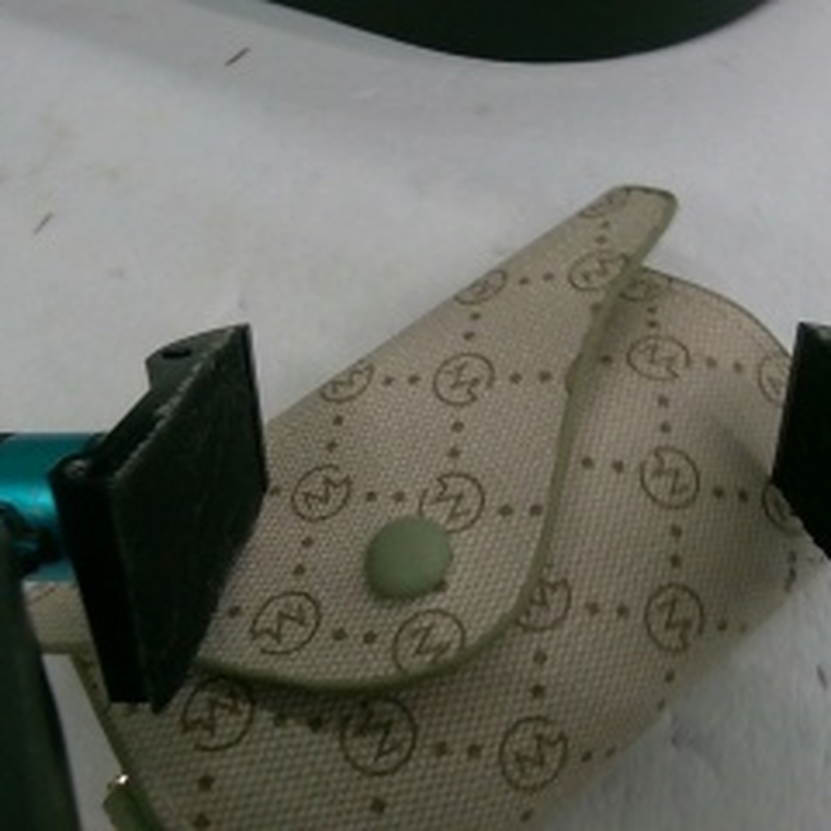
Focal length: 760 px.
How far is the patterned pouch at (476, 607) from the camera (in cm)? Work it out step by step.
Physical size ≈ 6.2 cm
Edges: (320, 392), (597, 773)
Apparent size = √((597 - 320)² + (773 - 392)²) = 471 px
Depth = focal length × physical size / apparent size = 760 × 6.2 / 471 = 10.0 cm
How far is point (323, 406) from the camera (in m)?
0.094
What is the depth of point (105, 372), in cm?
12.7
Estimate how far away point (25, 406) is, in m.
0.125
